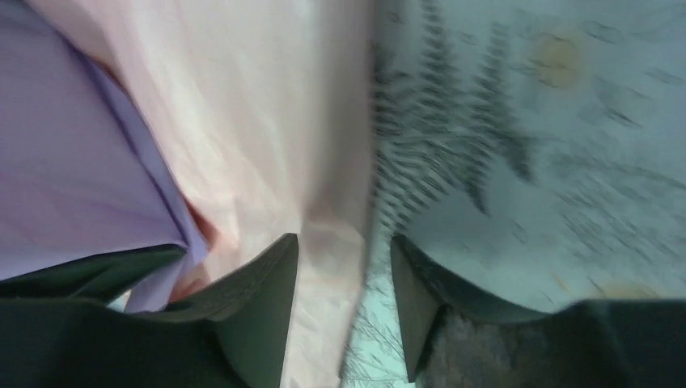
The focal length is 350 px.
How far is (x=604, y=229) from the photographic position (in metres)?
0.10

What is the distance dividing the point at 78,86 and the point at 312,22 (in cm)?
14.5

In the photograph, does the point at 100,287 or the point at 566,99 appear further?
the point at 100,287

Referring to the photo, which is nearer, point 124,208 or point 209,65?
point 209,65

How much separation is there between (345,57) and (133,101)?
0.438ft

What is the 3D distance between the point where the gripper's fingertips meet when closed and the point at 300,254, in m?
0.04

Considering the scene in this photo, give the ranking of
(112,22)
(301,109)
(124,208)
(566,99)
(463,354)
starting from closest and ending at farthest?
(463,354) → (566,99) → (301,109) → (112,22) → (124,208)

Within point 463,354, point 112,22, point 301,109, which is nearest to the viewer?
point 463,354

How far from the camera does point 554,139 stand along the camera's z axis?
0.336ft

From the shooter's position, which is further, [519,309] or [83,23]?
[83,23]

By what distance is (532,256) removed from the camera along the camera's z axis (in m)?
0.12

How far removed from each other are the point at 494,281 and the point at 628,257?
4.2cm

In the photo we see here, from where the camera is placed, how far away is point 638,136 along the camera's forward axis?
0.09m

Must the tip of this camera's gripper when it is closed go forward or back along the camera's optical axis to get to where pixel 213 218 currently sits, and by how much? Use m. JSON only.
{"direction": "forward", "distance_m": 0.061}

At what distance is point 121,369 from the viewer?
0.04 meters

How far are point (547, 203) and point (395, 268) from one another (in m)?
0.06

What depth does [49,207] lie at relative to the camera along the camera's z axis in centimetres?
18.3

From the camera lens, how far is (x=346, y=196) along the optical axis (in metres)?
0.15

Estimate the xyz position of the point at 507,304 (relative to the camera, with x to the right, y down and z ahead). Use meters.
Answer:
(0.035, 0.023, 0.075)

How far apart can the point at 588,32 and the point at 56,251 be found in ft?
0.80

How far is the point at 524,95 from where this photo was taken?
103mm

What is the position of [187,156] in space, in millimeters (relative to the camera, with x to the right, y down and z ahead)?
(-89, -23, 195)

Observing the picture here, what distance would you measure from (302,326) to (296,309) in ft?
0.04

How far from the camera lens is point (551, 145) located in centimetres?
10.3

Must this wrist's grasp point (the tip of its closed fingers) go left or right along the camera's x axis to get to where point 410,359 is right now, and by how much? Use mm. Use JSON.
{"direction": "right", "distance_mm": 21}

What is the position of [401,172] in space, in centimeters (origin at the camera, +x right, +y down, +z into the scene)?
(2.2, -1.0, 13.7)

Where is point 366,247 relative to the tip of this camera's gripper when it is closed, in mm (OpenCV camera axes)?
(10, 5, 13)
